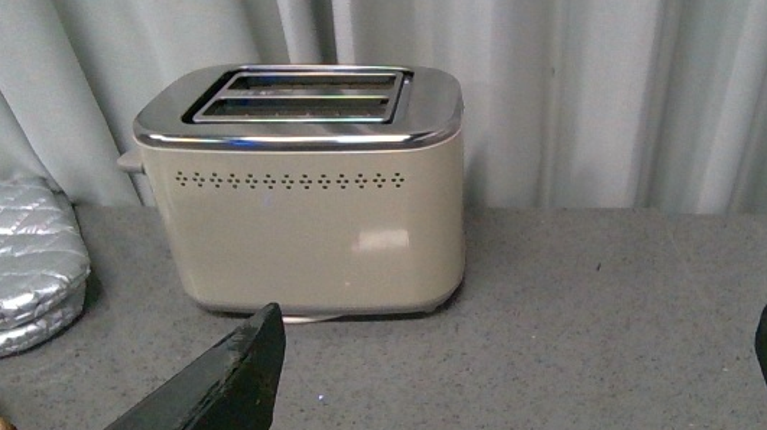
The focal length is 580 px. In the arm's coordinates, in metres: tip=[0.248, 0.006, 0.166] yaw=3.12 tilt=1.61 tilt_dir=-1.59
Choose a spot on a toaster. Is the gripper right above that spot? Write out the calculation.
Toaster: pixel (305, 188)
Where the gripper would land: below the picture
Offset right in the picture: about -0.126 m
Offset up in the picture: about 0.292 m
Picture right, in the arm's axes = (cos(yaw), sin(yaw)) = (cos(3.12), sin(3.12)) = (-1.000, 0.022)
Picture up, in the arm's axes = (-sin(yaw), cos(yaw)) = (-0.022, -1.000)
Move = offset right * picture right + offset up * picture up = -0.126 * (-1.000, 0.022) + 0.292 * (-0.022, -1.000) = (0.120, -0.295) m
Target = tip + move = (0.248, 0.006) + (0.120, -0.295) = (0.368, -0.289) m
Distance to move = sqrt(0.120^2 + (-0.295)^2) = 0.318 m
Lined up (within 0.02 m)? 0.318 >= 0.02, so no
